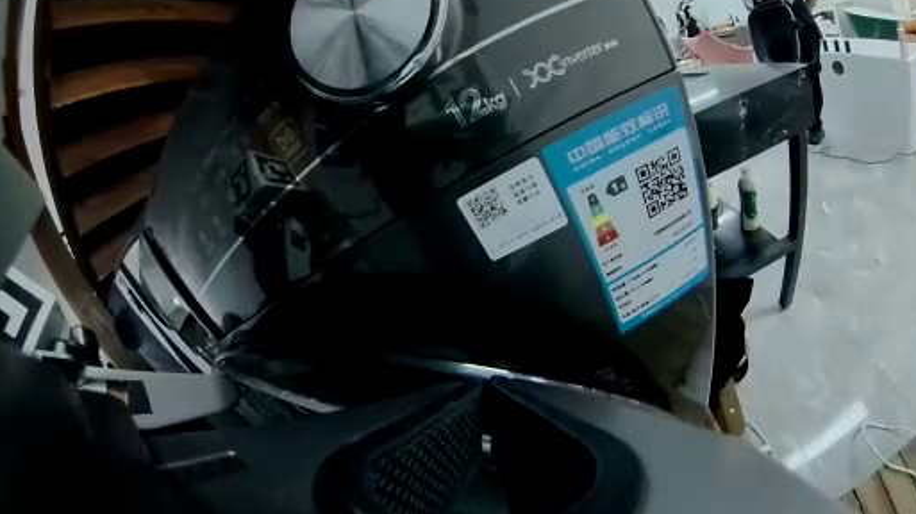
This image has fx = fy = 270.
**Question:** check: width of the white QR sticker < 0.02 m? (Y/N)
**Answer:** N.

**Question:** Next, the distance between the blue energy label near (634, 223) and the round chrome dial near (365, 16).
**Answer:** 0.137 m.

